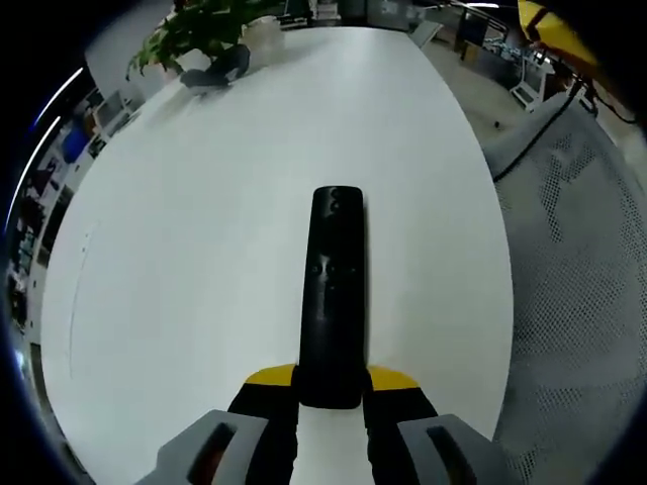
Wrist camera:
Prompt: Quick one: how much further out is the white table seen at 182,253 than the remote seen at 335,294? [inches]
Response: Around 1.5 in deeper.

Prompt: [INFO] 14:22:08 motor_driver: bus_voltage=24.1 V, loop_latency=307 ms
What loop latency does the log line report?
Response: The log line reports a loop latency of 307 ms.

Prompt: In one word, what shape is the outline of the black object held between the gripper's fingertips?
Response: Rectangular

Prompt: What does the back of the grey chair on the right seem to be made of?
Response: It seems to be made of a woven mesh fabric.

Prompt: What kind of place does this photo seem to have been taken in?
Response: An indoor office or lab

